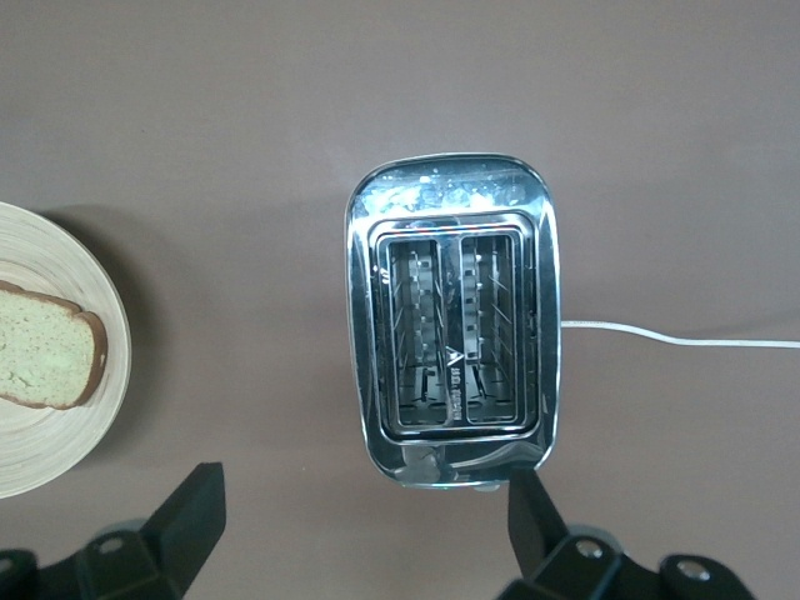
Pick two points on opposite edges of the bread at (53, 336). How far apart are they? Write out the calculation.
Physical span ≈ 12.7 cm
Endpoints: (53, 296), (53, 408)
Span in pixels = 408 − 296 = 112 px
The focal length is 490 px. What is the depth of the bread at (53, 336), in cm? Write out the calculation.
Depth = focal length × physical span / span in pixels = 490 × 12.7 / 112 = 55.6 cm
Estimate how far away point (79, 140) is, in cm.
52.4
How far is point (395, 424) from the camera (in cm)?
36.5
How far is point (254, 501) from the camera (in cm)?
57.6
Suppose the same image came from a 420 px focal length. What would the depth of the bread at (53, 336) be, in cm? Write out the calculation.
Depth = focal length × physical span / span in pixels = 420 × 12.7 / 112 = 47.6 cm
